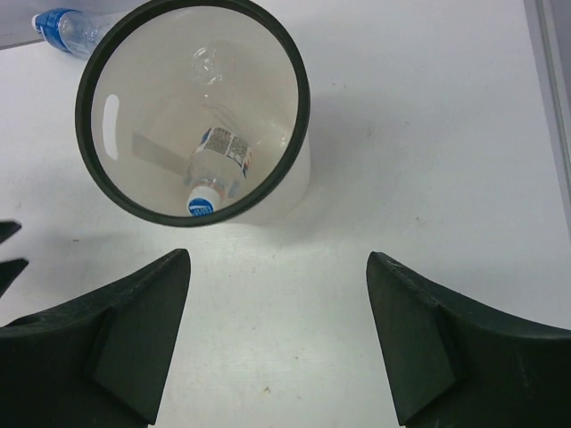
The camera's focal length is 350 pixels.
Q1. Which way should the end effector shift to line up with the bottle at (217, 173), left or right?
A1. Left!

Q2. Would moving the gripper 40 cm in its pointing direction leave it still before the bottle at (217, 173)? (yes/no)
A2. no

